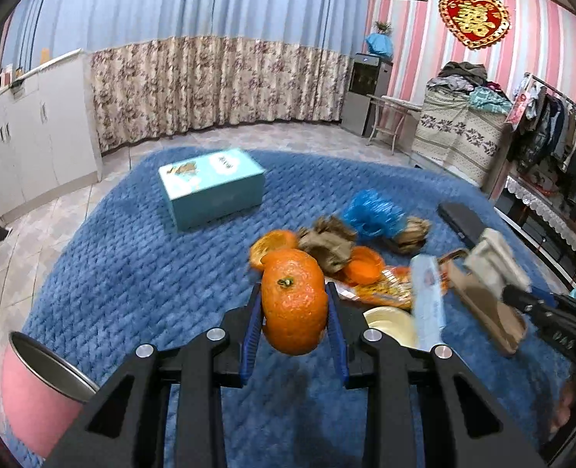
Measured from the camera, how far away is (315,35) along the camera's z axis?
6.266ft

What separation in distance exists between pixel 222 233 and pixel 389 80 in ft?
9.729

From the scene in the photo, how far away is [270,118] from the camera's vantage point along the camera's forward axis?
240.2cm

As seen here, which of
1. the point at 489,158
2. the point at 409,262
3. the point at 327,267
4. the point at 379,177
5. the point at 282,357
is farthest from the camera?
the point at 489,158

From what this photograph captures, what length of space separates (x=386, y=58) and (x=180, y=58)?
218.3cm

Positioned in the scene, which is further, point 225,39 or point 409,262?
point 225,39

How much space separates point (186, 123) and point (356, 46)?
2.187 m

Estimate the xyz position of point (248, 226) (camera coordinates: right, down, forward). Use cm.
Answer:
(-4.2, -0.8, 25.3)

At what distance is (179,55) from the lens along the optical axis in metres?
1.433

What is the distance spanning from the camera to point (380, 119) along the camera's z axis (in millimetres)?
2357

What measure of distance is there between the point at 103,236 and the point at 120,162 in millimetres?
1728

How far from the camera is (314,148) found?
6.448 ft

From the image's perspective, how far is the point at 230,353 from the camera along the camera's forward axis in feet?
0.226

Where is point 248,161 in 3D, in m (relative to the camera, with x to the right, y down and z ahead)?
(-0.046, -0.084, 0.267)

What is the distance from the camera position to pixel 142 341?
0.139m

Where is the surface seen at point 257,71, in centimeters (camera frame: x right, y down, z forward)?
(-31.6, -160.6, 196.2)

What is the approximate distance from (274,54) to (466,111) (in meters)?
1.883

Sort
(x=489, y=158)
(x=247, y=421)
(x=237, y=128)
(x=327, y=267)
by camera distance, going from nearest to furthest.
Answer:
(x=247, y=421), (x=327, y=267), (x=489, y=158), (x=237, y=128)

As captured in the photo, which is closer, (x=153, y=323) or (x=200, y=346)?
(x=200, y=346)

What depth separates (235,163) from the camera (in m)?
0.262

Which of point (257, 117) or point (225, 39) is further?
point (257, 117)

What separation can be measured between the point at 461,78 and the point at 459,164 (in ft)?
2.529

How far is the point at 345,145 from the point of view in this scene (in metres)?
2.154
